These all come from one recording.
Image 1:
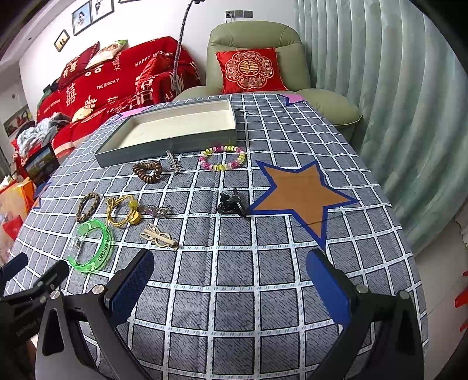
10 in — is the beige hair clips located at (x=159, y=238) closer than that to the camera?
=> yes
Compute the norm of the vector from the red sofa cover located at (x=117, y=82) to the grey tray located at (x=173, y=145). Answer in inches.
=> Straight-line distance, the red sofa cover located at (x=117, y=82) to the grey tray located at (x=173, y=145): 67.8 in.
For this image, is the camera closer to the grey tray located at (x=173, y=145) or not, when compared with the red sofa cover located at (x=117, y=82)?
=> yes
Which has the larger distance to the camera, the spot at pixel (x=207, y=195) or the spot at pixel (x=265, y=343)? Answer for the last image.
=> Of the pair the spot at pixel (x=207, y=195) and the spot at pixel (x=265, y=343), the one farther out is the spot at pixel (x=207, y=195).
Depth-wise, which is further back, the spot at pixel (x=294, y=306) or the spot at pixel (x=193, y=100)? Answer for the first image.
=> Comparing the spot at pixel (x=193, y=100) and the spot at pixel (x=294, y=306), the more distant object is the spot at pixel (x=193, y=100).
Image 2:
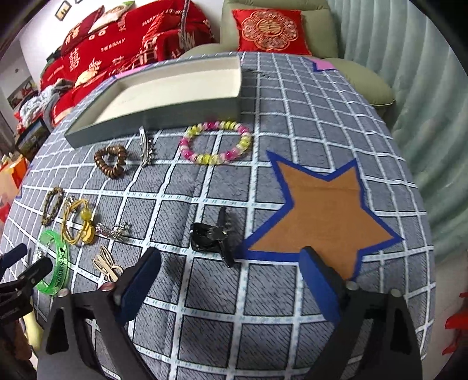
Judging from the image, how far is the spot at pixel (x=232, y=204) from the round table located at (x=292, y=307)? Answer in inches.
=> Measured in 3D, the distance from the spot at pixel (x=232, y=204) to the round table located at (x=292, y=307) is 3.6 in.
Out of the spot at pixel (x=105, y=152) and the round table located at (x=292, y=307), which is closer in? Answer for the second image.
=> Measured from the camera, the closer of the spot at pixel (x=105, y=152) and the round table located at (x=292, y=307) is the round table located at (x=292, y=307).
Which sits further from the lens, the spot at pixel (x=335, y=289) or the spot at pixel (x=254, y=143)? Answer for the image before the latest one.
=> Of the spot at pixel (x=254, y=143) and the spot at pixel (x=335, y=289), the camera is farther from the spot at pixel (x=254, y=143).
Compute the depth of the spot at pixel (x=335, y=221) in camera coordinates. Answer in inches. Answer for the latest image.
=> The distance from the camera to the spot at pixel (x=335, y=221) is 5.1 in.
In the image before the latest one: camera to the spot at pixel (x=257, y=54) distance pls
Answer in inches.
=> The distance from the camera to the spot at pixel (x=257, y=54) is 35.1 in.
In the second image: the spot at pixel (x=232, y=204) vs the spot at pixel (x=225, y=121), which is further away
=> When the spot at pixel (x=232, y=204) and the spot at pixel (x=225, y=121) are compared by camera distance, the farther is the spot at pixel (x=225, y=121).
